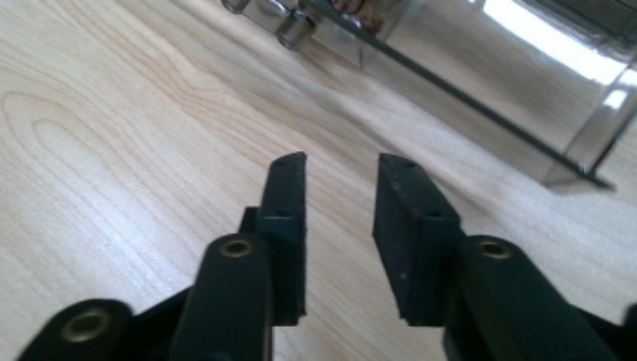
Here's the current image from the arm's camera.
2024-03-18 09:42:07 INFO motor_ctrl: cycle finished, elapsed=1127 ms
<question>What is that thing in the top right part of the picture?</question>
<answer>A clear, see-through box</answer>
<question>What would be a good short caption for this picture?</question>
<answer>Open gripper near a clear box</answer>
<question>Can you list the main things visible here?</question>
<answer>Black gripper fingers, clear box, wood-grain surface</answer>
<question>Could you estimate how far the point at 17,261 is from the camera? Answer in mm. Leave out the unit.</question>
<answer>159</answer>
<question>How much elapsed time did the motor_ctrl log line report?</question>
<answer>The log line reported an elapsed time of 1127 ms.</answer>
